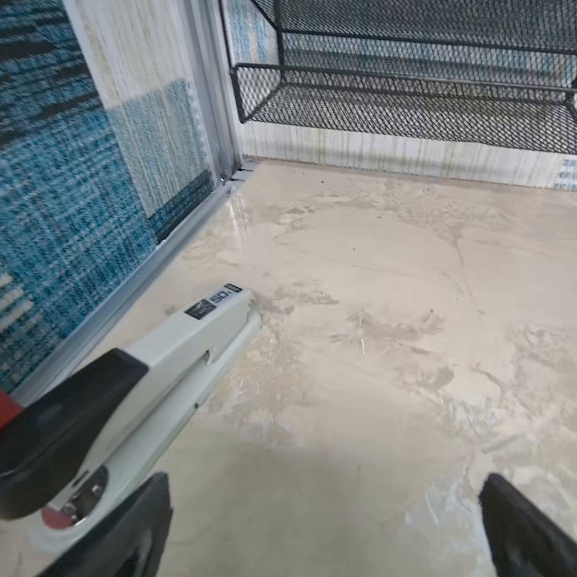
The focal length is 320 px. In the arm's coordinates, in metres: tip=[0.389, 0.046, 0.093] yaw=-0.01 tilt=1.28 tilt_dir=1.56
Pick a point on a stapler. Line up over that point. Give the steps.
Stapler: at (109, 395)
Spot straight below the gripper: (331, 527)
Offset right in the image ≈ -0.099 m
Offset up in the image ≈ 0.037 m
Image right, in the arm's axes = (cos(yaw), sin(yaw)) = (cos(-0.01), sin(-0.01)) = (1.000, -0.010)
Image up, in the arm's axes = (-sin(yaw), cos(yaw)) = (0.010, 1.000)
Move = offset right × image right + offset up × image up = -0.099 × (1.000, -0.010) + 0.037 × (0.010, 1.000) = (-0.099, 0.038) m
New position = tip + move = (0.389, 0.046) + (-0.099, 0.038) = (0.290, 0.084) m
Length of the move = √((-0.099)² + 0.038²) = 0.106 m
Lined up to begin with (within 0.02 m)? 0.106 ≥ 0.02, so no
